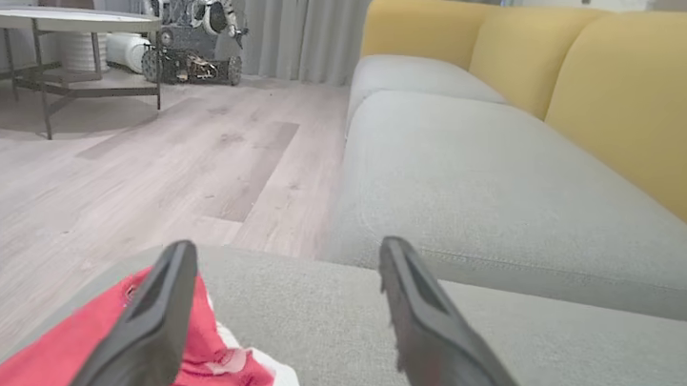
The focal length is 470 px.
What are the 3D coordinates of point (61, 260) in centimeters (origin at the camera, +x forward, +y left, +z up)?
(102.1, 66.7, -15.9)

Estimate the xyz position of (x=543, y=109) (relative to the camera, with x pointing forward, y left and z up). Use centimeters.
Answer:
(164.5, -65.9, 27.8)

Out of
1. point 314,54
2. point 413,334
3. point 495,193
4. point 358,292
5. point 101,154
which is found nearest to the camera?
point 413,334

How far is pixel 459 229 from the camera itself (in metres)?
0.647

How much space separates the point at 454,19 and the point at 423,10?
0.187 m

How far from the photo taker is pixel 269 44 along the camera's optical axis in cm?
369.0

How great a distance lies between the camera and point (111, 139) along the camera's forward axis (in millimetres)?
1835

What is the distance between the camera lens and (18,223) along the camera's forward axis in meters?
1.141

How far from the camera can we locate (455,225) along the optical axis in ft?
2.144

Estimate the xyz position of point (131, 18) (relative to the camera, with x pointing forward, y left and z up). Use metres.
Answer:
(2.013, 0.948, 0.788)

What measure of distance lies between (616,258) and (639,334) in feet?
0.751

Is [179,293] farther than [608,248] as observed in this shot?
No

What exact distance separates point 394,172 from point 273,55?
316.5 cm

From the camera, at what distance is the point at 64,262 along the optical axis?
1.016 metres

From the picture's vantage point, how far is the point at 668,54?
1.036m

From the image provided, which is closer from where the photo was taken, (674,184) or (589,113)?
(674,184)

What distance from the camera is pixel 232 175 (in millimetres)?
1658

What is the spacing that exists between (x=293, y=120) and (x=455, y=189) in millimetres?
1872

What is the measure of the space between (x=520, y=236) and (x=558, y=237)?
54mm

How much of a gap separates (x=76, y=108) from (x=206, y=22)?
1.285 meters

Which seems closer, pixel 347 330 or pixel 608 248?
pixel 347 330

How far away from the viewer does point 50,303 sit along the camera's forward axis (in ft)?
2.882

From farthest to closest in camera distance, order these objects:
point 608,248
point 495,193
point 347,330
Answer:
point 495,193 > point 608,248 > point 347,330
